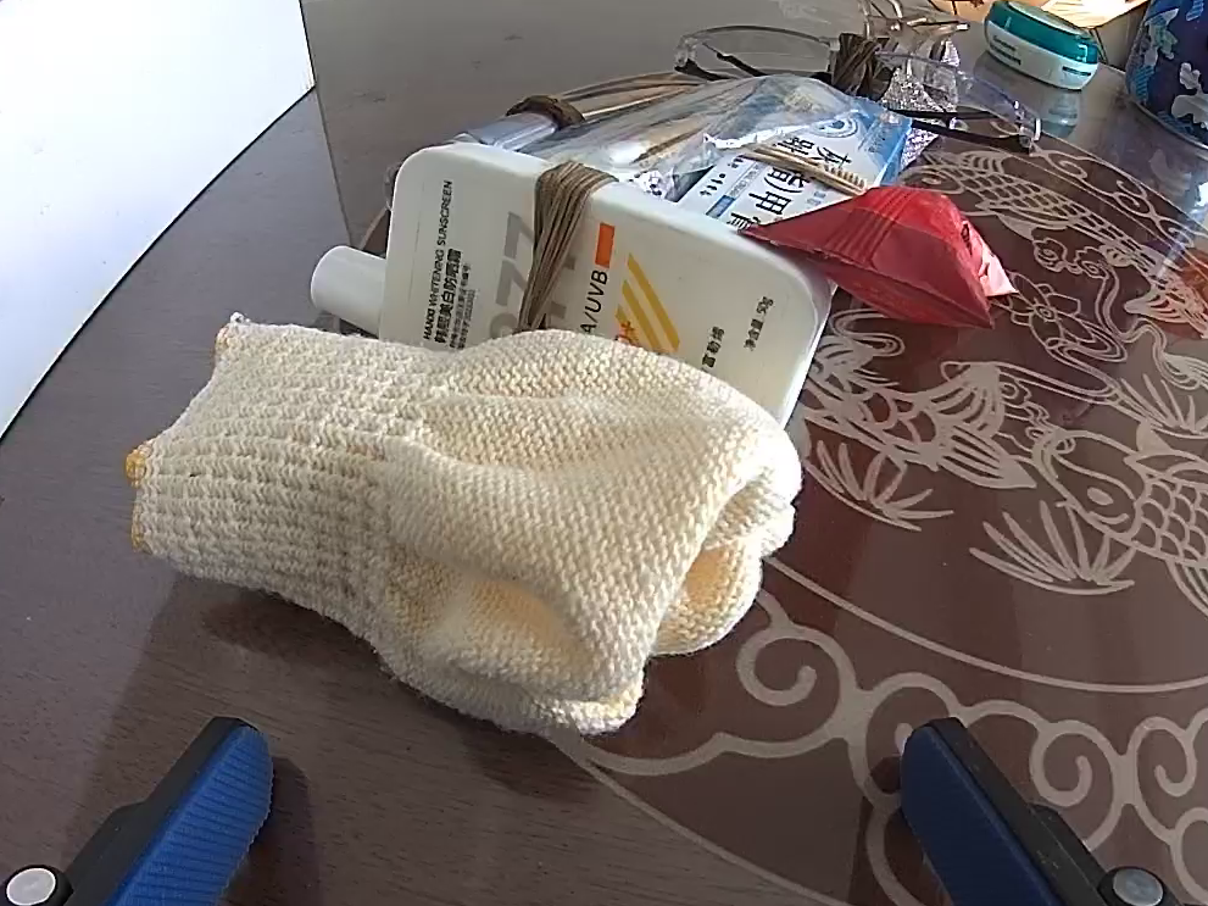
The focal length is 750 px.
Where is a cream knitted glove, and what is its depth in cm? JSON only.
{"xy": [467, 507], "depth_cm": 9.2}
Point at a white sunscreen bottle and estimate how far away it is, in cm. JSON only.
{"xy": [601, 276], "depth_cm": 12.5}
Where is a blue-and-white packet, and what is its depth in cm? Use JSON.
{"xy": [767, 179], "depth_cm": 17.4}
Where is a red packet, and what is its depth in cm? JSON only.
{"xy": [894, 251], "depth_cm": 11.4}
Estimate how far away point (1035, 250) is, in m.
0.203
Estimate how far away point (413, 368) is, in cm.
11.3
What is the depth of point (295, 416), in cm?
10.7
